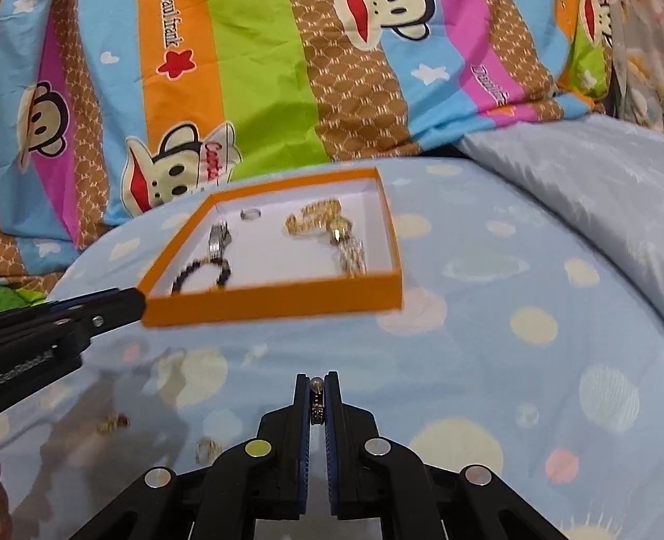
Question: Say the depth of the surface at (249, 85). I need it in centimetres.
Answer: Roughly 45.2 cm from the viewpoint.

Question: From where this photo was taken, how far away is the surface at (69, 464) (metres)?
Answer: About 0.132 m.

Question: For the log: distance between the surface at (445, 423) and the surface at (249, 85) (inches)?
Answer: Somewhere around 20.6 in.

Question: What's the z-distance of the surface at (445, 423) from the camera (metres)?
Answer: Depth: 0.138 m.

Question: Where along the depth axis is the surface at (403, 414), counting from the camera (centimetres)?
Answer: Roughly 14.7 cm from the viewpoint.

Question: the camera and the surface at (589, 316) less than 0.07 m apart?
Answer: no

